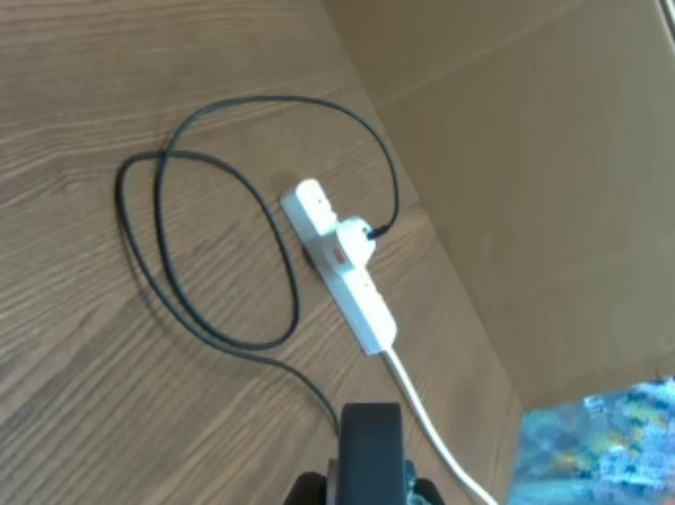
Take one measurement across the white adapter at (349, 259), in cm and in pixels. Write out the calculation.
True span ≈ 20.6 cm
Opposite edges: (305, 181), (394, 339)
Span in pixels = √((394 - 305)² + (339 - 181)²) = 181 px
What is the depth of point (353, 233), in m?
0.67
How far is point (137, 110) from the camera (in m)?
0.53
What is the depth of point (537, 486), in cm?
119.8
